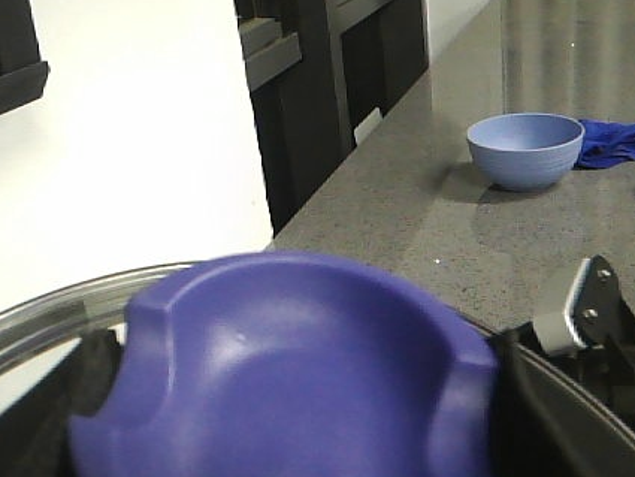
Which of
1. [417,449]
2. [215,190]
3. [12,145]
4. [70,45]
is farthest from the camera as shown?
[215,190]

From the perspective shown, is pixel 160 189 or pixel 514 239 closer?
pixel 160 189

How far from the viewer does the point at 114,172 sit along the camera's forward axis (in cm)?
62.1

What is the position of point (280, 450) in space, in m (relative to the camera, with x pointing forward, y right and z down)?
(0.097, -0.005, 0.027)

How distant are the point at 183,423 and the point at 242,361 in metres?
0.014

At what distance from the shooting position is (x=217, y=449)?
0.095 metres

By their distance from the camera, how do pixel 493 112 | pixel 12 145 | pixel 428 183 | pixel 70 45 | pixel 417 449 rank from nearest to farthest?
pixel 417 449
pixel 12 145
pixel 70 45
pixel 428 183
pixel 493 112

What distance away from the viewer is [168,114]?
2.248ft

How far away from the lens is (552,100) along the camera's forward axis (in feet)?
4.103

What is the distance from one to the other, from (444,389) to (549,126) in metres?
0.920

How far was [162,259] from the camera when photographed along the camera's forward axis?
69.8cm

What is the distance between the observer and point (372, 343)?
0.352 ft

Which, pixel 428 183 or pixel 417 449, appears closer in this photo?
pixel 417 449

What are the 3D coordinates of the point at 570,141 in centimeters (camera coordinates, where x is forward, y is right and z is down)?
(93.4, 32.0, -12.4)

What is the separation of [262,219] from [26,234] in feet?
1.224

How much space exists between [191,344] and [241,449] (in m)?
0.016

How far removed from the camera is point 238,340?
0.107 meters

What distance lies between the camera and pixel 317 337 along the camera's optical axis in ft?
0.358

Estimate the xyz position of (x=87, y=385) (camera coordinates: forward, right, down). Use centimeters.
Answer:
(9.0, -2.8, 1.7)

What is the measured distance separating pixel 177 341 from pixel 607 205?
2.825 ft

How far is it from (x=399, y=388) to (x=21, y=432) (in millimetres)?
48

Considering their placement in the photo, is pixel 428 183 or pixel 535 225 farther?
pixel 428 183

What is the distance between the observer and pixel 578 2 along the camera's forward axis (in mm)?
1970
